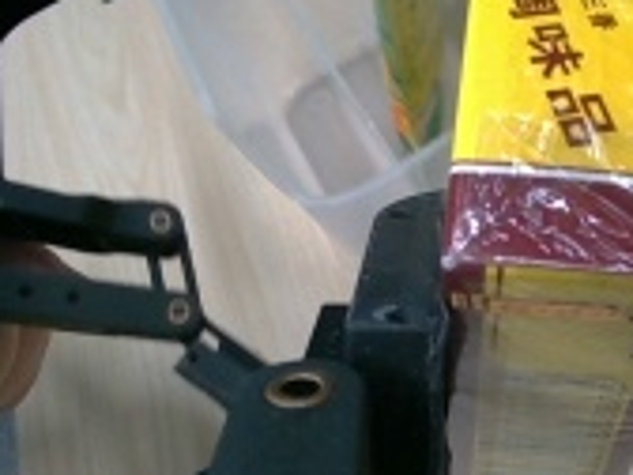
Work out how far the surface at (555, 73) is from the camera's viewpoint. 8.8 cm
Work out how far the red-and-yellow box located at (567, 175) is from the camera's viewpoint. 7.9 cm
Work out how far the surface at (9, 337) is from the camera's viewpoint. 22.6 cm
